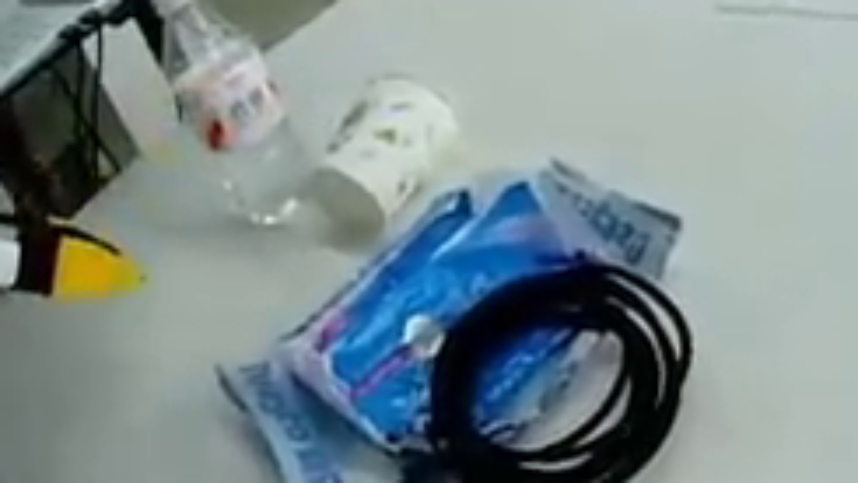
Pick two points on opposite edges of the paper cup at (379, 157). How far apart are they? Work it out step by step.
Actual size ≈ 9.6 cm
Endpoints: (333, 218), (430, 90)
Apparent size = √((430 − 333)² + (218 − 90)²) = 161 px
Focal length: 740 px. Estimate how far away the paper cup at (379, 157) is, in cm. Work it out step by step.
Depth = focal length × actual size ÷ apparent size = 740 × 9.6 ÷ 161 = 44.1 cm
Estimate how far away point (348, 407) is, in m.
0.296
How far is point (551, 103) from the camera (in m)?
0.505
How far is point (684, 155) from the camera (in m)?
0.421
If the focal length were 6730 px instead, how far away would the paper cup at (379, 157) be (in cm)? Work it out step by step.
Depth = focal length × actual size ÷ apparent size = 6730 × 9.6 ÷ 161 = 401.3 cm
